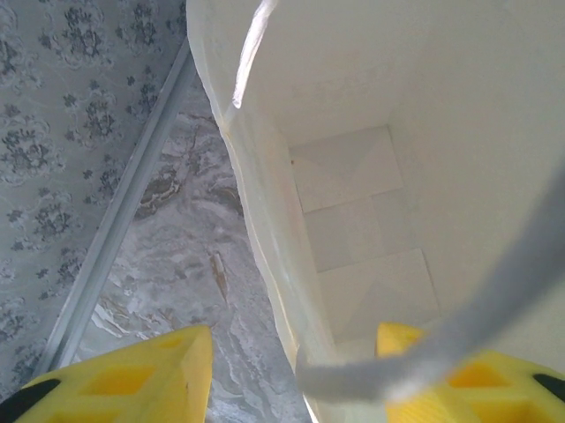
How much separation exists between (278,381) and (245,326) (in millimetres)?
62

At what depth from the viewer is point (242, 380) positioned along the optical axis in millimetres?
347

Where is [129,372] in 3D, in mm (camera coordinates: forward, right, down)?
(71, -32, 33)

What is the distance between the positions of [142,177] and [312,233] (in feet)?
0.669

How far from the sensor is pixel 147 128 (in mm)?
430

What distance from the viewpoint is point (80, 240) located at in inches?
16.05

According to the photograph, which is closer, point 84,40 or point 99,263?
point 84,40

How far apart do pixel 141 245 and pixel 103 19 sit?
225mm

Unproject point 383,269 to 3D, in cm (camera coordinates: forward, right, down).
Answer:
(34.9, 9.7, 5.8)

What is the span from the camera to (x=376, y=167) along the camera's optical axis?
0.361m

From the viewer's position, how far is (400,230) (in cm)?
35.3

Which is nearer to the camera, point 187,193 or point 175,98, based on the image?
point 187,193

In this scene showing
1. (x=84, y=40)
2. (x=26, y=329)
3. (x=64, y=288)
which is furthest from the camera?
(x=64, y=288)

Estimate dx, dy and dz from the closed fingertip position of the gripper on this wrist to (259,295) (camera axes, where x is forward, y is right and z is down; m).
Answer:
(0.263, -0.029, 0.051)

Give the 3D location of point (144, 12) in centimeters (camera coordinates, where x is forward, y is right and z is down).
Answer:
(37.1, -15.4, -21.6)

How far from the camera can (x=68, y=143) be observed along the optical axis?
33.8 centimetres

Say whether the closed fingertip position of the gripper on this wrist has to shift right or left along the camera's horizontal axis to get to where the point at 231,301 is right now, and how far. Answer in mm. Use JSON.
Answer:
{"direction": "left", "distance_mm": 58}

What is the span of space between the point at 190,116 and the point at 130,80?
80 millimetres

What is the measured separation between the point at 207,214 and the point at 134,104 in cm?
16.8

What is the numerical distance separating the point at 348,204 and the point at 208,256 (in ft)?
0.512

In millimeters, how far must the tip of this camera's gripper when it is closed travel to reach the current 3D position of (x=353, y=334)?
272

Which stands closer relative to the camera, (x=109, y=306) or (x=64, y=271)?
(x=109, y=306)

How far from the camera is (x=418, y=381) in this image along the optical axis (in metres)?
0.064

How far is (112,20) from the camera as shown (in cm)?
33.4

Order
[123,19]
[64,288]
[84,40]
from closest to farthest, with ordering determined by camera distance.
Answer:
[84,40] < [123,19] < [64,288]

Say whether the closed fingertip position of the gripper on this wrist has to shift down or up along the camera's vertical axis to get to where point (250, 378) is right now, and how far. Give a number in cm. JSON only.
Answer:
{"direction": "down", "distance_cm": 13.3}

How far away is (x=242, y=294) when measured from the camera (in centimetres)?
35.8
